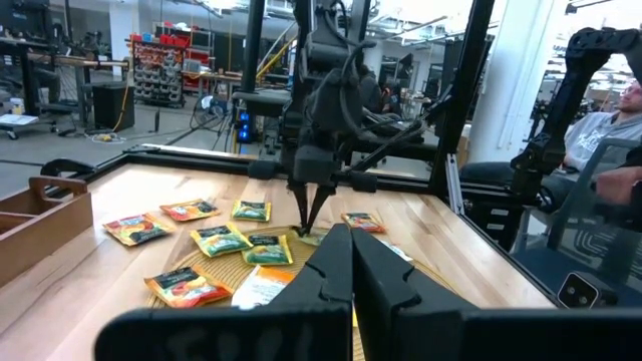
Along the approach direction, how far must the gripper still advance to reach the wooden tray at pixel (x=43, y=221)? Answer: 24.5 cm
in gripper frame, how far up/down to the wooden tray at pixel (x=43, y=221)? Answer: down: 11.6 cm
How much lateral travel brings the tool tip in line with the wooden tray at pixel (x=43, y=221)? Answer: left: 34.4 cm
